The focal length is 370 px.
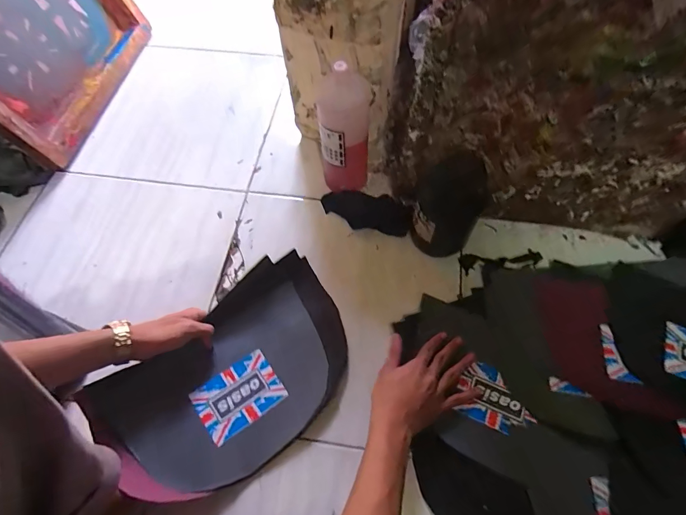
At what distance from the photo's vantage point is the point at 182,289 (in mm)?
621

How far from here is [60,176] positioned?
750 mm

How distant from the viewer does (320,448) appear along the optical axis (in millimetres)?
521

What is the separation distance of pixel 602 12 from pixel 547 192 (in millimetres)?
280

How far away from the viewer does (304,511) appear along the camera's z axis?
1.590 ft

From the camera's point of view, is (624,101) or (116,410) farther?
(116,410)

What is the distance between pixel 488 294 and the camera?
0.601 meters

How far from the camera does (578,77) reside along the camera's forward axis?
1.321 feet

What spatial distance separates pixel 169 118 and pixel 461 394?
82.2cm

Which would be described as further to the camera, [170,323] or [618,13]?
[170,323]

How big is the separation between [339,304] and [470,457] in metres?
0.277

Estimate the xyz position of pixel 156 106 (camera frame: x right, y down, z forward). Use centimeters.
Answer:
(-43.0, -34.9, 86.3)

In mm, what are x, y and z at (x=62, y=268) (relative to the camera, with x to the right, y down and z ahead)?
(-490, 19, 654)

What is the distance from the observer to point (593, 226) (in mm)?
634

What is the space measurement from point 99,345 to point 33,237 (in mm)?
376

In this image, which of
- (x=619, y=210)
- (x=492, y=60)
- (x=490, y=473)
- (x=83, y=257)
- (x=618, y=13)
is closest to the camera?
(x=618, y=13)

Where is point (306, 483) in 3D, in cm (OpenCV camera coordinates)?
(-4.9, 30.3, 50.2)

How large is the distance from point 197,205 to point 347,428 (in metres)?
0.476

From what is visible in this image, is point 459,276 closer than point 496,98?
No

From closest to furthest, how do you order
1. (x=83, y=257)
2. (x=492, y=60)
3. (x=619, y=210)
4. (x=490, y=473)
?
(x=492, y=60) → (x=490, y=473) → (x=619, y=210) → (x=83, y=257)

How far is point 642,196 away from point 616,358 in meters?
0.242

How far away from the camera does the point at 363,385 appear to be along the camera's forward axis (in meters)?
0.542

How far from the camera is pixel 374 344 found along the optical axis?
570mm
